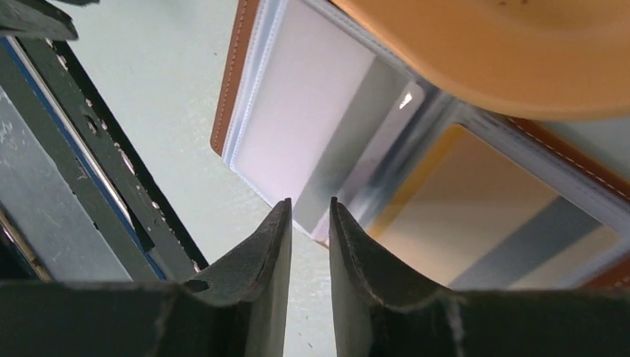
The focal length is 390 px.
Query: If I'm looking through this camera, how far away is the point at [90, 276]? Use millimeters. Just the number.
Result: 442
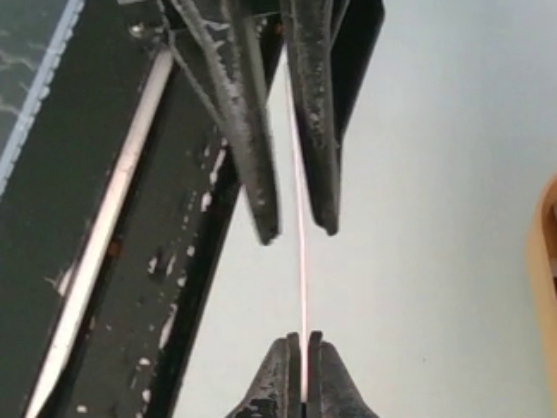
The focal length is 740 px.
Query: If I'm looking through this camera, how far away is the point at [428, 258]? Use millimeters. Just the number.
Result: 387
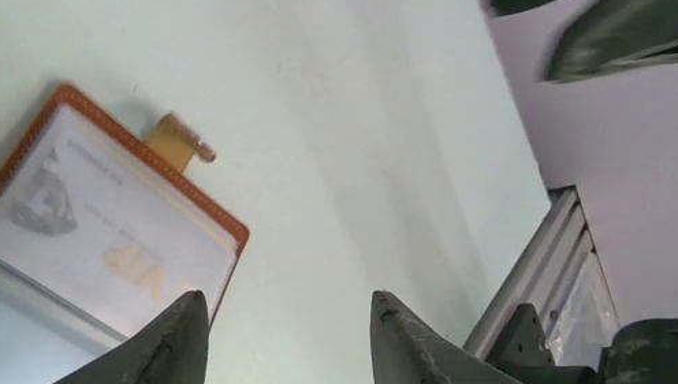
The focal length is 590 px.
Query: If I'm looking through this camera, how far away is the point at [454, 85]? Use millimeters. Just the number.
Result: 481
